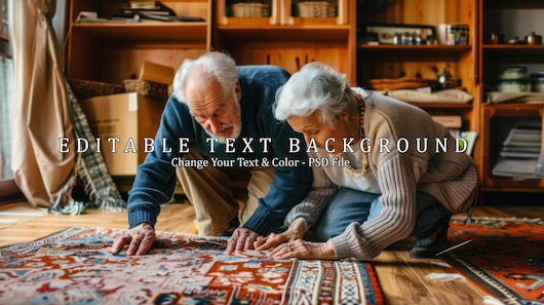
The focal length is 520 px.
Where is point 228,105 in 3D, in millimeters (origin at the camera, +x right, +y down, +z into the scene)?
(-148, -160, 1738)

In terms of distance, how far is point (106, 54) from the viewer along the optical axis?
406 centimetres

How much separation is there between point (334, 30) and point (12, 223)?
2.35 metres

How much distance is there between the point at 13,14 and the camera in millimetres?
3091

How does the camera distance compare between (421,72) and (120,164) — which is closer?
(120,164)

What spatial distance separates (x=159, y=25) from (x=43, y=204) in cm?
142

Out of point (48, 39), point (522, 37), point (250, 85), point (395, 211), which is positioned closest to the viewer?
point (395, 211)

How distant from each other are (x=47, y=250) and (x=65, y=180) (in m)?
1.46

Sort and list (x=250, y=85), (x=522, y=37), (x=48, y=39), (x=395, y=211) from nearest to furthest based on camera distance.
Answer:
(x=395, y=211), (x=250, y=85), (x=48, y=39), (x=522, y=37)

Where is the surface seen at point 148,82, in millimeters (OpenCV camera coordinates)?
(-787, -444, 3265)

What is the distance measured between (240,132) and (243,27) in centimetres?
184

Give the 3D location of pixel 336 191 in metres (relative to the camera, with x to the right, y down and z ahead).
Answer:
(0.25, 0.15, 2.01)

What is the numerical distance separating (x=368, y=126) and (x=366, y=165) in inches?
6.5

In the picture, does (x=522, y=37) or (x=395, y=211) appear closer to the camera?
(x=395, y=211)

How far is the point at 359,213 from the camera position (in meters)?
1.89

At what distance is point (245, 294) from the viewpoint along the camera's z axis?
1269 mm

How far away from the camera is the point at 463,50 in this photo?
3704 millimetres

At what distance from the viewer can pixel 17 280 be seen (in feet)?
4.36

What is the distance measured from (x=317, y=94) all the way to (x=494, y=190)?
2.43 meters

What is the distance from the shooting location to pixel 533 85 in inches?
143

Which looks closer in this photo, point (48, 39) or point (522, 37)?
point (48, 39)

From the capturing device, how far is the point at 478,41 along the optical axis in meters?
3.51

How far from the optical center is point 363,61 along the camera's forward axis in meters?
3.94
